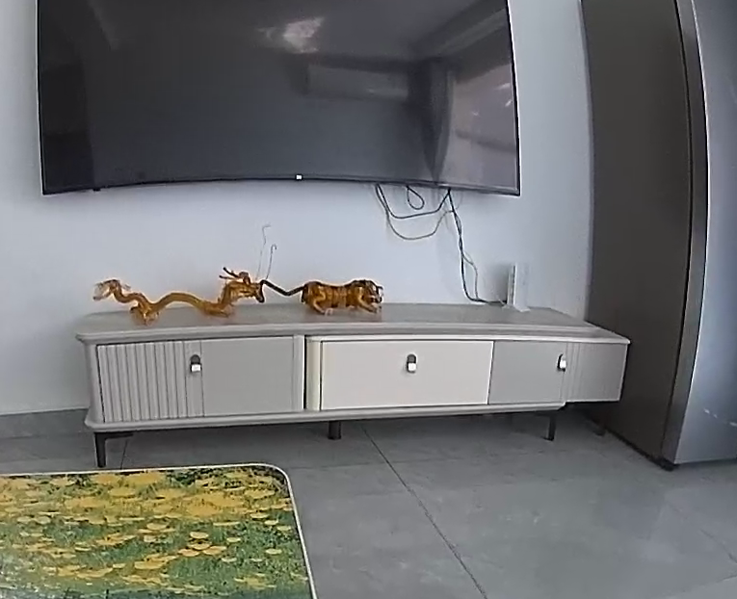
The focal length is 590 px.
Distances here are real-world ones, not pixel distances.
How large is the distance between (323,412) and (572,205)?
129.9 cm

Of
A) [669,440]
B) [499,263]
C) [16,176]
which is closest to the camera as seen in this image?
[16,176]

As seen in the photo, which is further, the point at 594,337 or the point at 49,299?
the point at 594,337

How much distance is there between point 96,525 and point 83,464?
1.264m

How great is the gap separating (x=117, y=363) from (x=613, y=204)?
183.4 centimetres

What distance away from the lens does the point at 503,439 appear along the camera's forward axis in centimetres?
197.9

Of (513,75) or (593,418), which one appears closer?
(513,75)

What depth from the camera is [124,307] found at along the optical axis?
68.86 inches

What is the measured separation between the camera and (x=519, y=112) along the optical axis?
2.108m

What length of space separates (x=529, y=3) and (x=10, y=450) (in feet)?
8.159

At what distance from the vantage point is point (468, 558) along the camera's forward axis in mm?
1238

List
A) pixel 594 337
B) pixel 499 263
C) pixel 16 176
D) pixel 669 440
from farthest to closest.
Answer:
pixel 499 263 → pixel 594 337 → pixel 669 440 → pixel 16 176

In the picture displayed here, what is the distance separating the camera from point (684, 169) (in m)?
1.751

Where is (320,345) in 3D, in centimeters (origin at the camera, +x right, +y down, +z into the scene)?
(-13.7, 13.1, 168.5)

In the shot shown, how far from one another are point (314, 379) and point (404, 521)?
0.503 m

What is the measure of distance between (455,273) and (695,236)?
871mm

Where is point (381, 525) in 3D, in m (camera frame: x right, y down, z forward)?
(0.042, 0.533, 1.354)

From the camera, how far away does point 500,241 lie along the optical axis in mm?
2153

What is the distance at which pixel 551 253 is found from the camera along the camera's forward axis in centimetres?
223.2

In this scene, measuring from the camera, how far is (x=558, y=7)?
2100 millimetres

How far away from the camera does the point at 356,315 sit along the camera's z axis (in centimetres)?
179.7

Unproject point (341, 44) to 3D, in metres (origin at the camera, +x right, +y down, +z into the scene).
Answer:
(-0.040, -0.840, 1.823)

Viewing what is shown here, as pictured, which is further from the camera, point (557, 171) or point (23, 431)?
point (557, 171)
